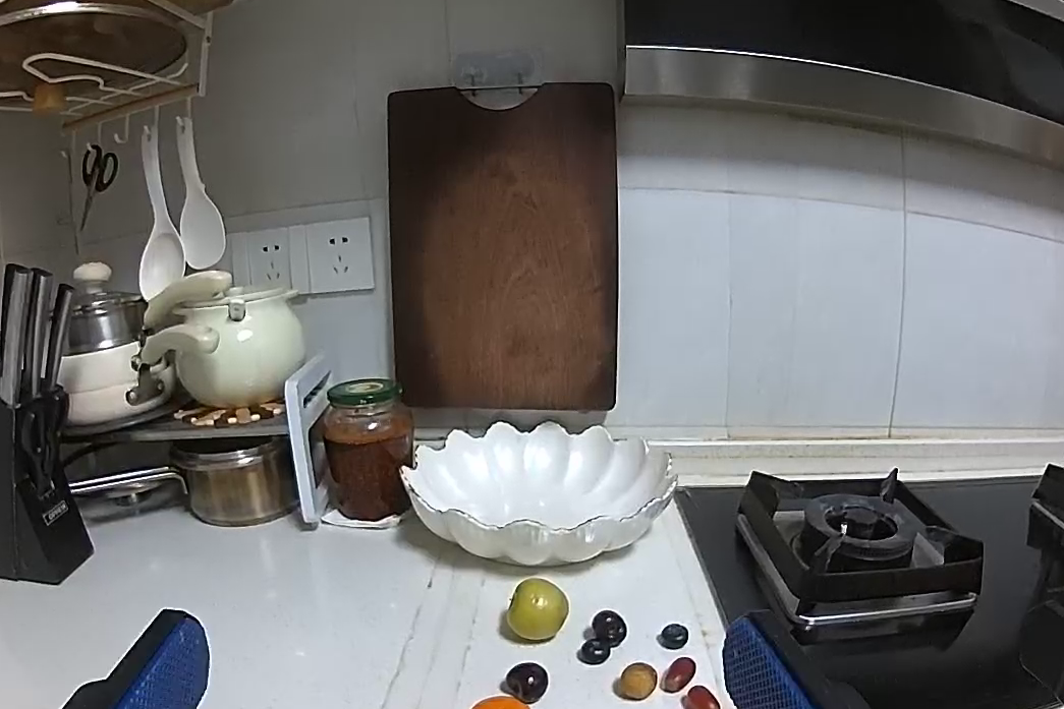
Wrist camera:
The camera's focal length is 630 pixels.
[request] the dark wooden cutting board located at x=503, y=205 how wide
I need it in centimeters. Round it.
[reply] Somewhere near 27 centimeters.
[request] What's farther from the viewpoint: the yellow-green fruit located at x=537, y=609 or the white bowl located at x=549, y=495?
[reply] Looks like the white bowl.
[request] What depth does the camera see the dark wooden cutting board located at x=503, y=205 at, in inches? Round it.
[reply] Around 27 inches.
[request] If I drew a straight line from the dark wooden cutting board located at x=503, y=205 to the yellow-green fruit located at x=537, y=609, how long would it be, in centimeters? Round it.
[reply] 46 centimeters
